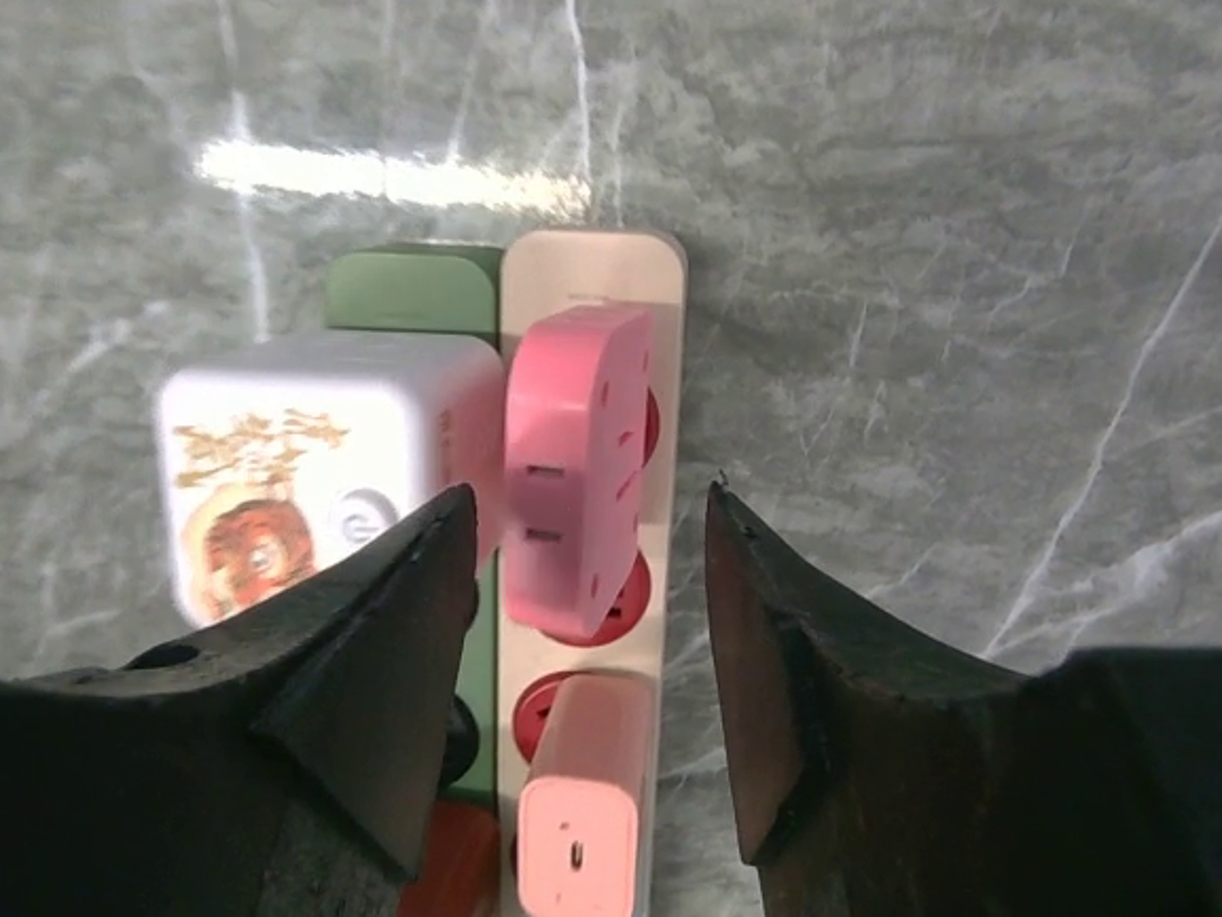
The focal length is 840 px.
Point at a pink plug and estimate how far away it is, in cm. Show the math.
Pixel: (583, 790)
Edge pixels: (522, 790), (640, 802)
Apparent size = sqrt((640 - 522)**2 + (802 - 790)**2) = 119 px
True size ~ 2.7 cm
Depth = focal length * true size / apparent size = 840 * 2.7 / 119 = 19.1 cm
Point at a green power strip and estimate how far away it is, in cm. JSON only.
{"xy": [403, 286], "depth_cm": 21.2}
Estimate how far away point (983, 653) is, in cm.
24.9
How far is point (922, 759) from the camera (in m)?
0.047
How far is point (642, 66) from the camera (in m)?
0.221
